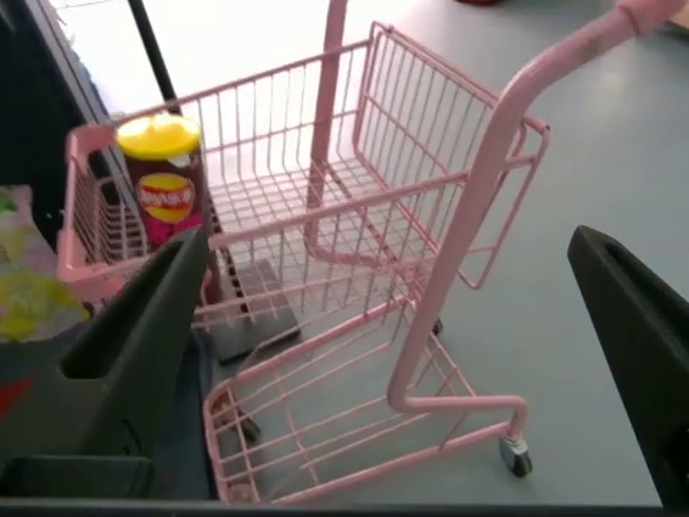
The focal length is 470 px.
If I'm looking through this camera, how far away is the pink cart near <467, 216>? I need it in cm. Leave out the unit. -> 45.6
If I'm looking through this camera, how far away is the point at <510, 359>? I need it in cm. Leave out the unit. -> 120.5
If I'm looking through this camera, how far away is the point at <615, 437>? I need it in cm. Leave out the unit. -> 105.4
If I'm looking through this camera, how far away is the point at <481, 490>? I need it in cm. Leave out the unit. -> 98.4
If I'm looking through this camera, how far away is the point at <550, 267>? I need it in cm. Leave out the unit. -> 139.6
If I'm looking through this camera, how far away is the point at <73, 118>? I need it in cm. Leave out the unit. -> 62.0
